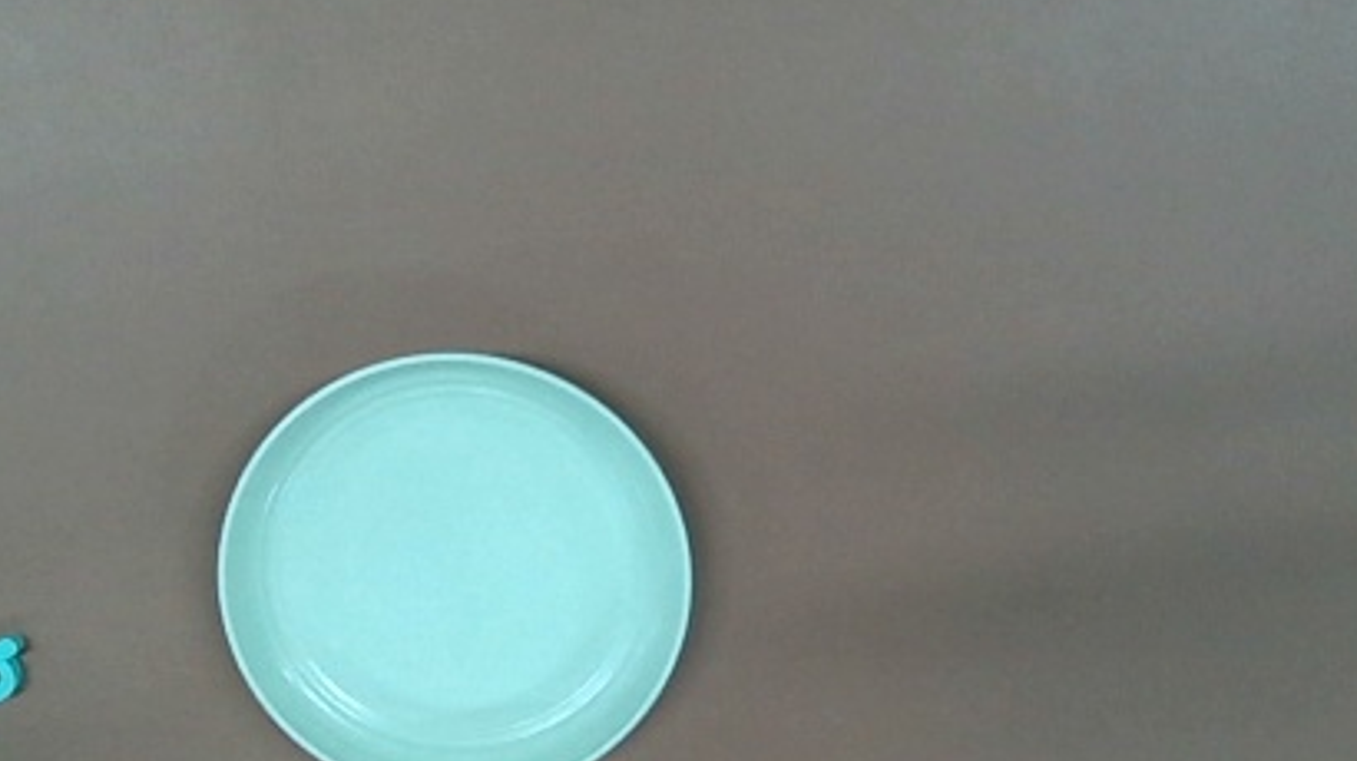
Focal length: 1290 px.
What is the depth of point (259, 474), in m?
0.527
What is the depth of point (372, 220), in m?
0.521
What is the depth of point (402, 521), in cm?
55.3
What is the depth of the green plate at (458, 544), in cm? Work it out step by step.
Physical size ~ 19.8 cm
Opposite edges: (220, 577), (690, 577)
Size in pixels = 690 - 220 = 470 px
Distance = focal length * physical size / size in pixels = 1290 * 19.8 / 470 = 54.3 cm
